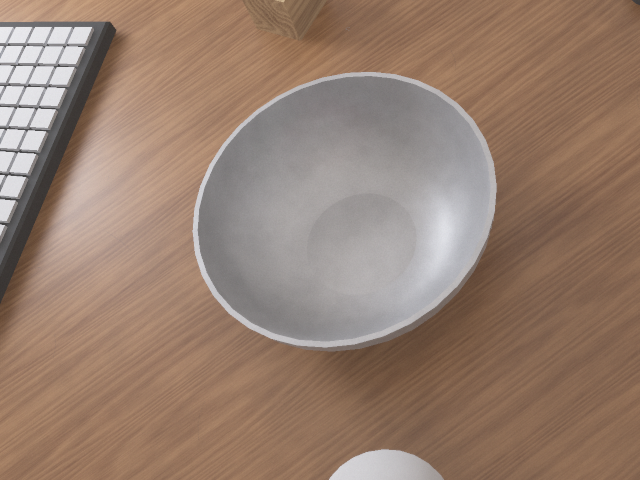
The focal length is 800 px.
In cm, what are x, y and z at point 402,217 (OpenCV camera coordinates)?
(4.9, -1.3, 47.4)

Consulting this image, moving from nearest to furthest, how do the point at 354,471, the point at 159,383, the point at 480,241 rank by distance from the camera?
the point at 354,471 < the point at 480,241 < the point at 159,383

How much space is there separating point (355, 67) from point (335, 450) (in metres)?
0.257

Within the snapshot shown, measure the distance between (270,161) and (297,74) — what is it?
93mm

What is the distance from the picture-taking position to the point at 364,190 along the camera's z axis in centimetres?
49.0

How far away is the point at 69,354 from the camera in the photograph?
50.2 centimetres

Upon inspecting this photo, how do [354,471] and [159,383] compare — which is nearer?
[354,471]

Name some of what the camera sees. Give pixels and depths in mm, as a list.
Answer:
- bowl (345, 211): 487 mm

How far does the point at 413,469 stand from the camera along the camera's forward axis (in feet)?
1.171

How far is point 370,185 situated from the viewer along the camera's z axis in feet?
1.605

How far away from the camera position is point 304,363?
0.454 meters

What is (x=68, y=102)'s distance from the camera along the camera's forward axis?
584 mm

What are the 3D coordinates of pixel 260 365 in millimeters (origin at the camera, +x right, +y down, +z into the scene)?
(-34, 72, 461)

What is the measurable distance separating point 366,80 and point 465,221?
10.0 centimetres

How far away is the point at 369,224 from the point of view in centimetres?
47.8

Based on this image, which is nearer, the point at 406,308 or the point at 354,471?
the point at 354,471

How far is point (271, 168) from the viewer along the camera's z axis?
0.490 meters

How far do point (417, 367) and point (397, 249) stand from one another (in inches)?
2.81
